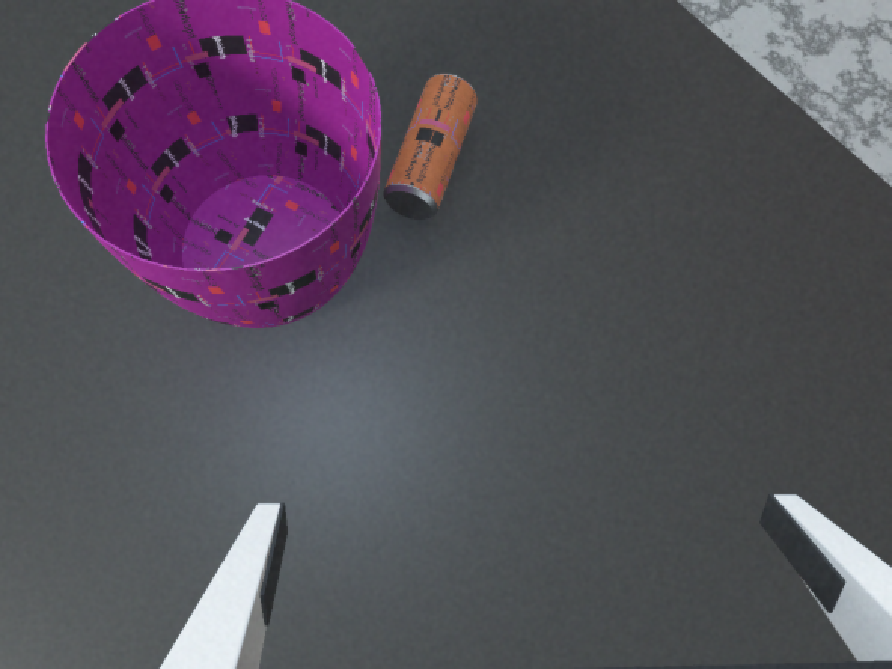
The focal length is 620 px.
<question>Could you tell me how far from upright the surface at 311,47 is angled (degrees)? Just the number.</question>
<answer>1</answer>
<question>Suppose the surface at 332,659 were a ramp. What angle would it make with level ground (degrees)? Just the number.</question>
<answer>0</answer>
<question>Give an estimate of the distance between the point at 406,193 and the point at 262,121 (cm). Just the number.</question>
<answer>14.2</answer>
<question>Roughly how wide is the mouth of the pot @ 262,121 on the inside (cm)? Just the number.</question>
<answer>21.1</answer>
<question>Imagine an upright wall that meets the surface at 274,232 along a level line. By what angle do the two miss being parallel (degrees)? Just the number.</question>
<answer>90</answer>
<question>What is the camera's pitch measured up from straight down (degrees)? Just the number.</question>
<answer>19</answer>
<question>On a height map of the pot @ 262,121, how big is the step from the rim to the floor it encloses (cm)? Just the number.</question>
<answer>18.6</answer>
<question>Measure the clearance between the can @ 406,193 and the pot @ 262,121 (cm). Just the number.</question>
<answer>2.9</answer>
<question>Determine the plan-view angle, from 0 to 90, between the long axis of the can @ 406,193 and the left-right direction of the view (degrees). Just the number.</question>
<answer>72</answer>
